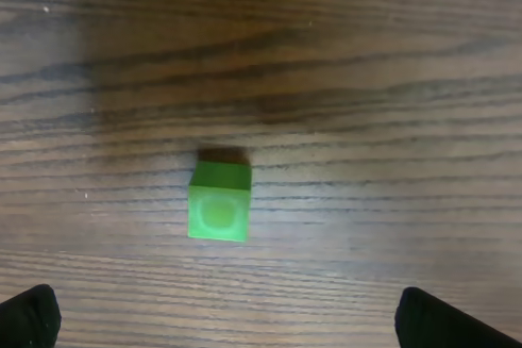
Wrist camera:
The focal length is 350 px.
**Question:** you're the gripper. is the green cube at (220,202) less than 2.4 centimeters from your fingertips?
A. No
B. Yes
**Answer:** A

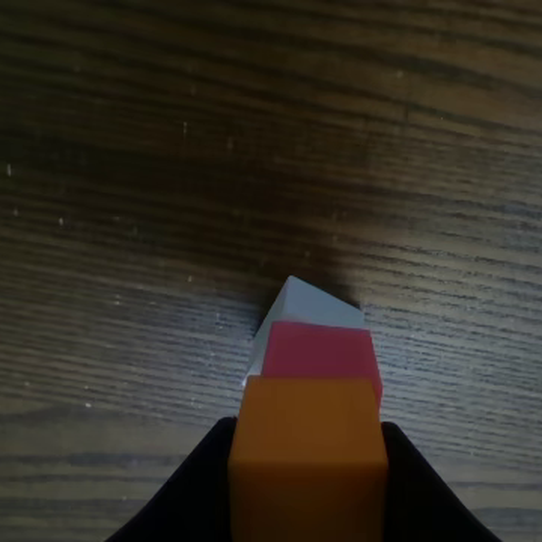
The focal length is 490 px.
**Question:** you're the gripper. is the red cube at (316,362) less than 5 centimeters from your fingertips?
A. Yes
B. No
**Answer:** A

